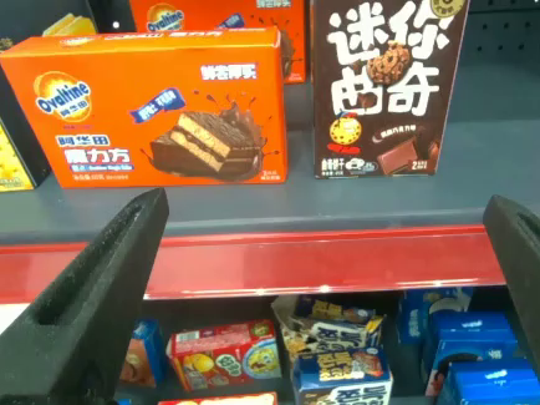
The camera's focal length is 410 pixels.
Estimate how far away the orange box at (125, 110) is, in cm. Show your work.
Real size ≈ 15.8 cm
Endpoints: (26, 114), (281, 104)
Size in the image = sqrt((281 - 26)^2 + (114 - 104)^2) = 255 px
Distance = focal length * real size / size in the image = 410 * 15.8 / 255 = 25.4 cm
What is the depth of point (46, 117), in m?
0.252
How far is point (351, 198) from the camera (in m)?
0.288
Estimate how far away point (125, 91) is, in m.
0.246
